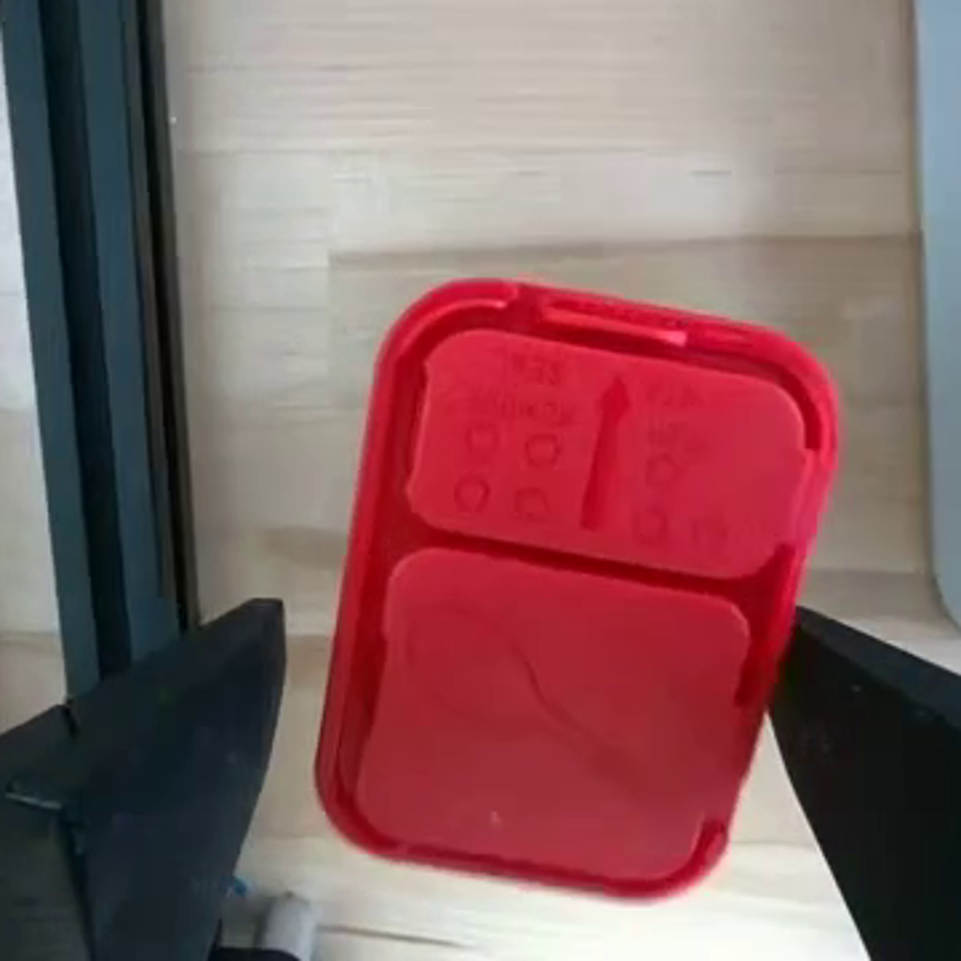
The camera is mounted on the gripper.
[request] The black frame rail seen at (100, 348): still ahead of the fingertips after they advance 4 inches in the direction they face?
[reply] no
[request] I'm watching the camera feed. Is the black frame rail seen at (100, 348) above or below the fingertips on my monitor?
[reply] Above.
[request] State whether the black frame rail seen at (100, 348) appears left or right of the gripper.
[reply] Left!
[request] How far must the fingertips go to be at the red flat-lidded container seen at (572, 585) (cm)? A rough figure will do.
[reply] Approximately 2 centimeters.
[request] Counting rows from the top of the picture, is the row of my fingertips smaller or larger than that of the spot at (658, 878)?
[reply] Smaller.
